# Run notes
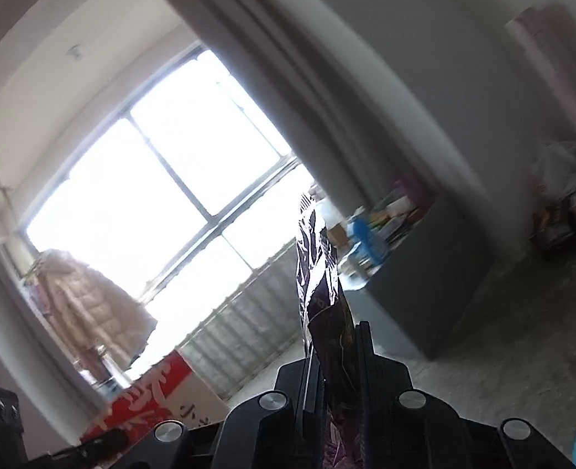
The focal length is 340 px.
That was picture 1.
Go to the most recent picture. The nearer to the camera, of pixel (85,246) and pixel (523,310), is pixel (523,310).
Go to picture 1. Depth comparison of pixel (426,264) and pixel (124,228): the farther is pixel (124,228).
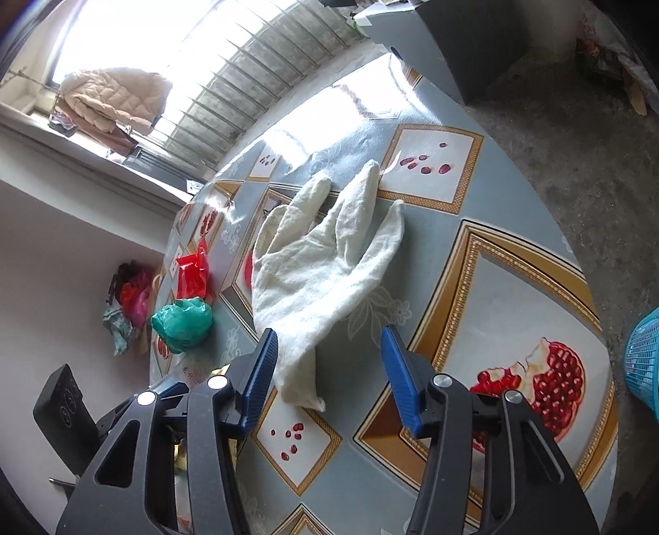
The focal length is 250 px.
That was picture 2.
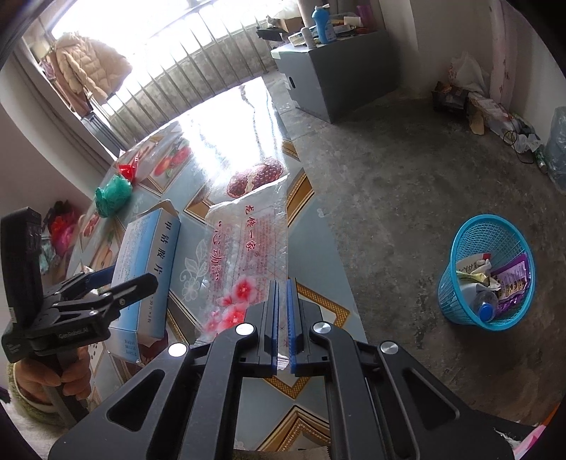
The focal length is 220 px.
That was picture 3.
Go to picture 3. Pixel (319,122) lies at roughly 1.03 m from the camera.
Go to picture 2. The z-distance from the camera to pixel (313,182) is 0.20 m.
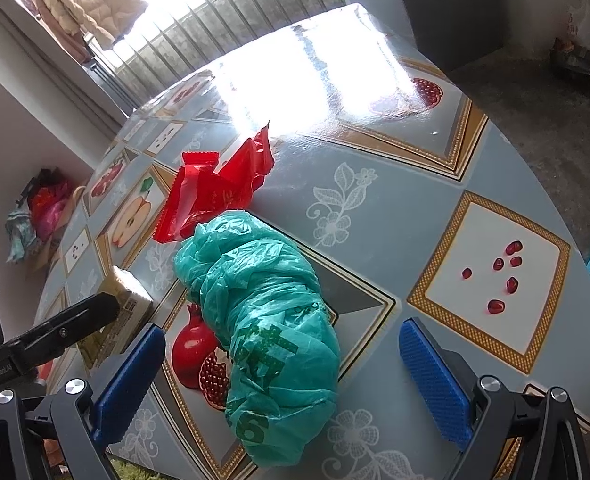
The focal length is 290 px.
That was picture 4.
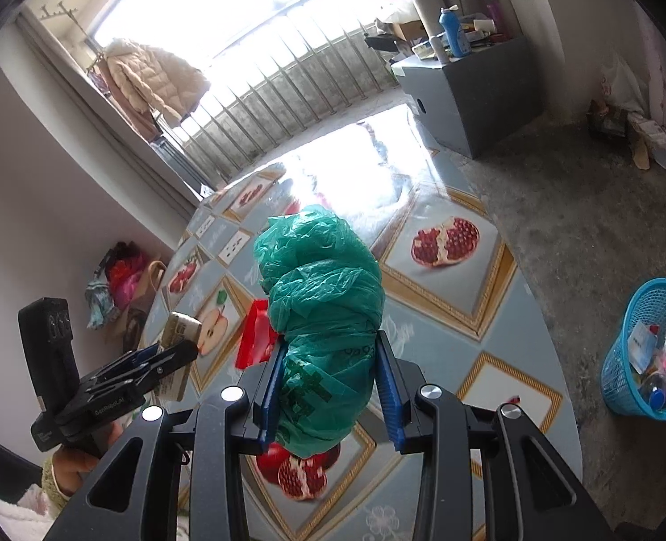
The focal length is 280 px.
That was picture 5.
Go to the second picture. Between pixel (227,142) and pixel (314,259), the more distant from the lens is pixel (227,142).
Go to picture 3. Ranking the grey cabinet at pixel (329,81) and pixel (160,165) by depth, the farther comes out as the grey cabinet at pixel (329,81).
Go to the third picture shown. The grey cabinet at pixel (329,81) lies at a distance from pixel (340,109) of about 0.18 m.
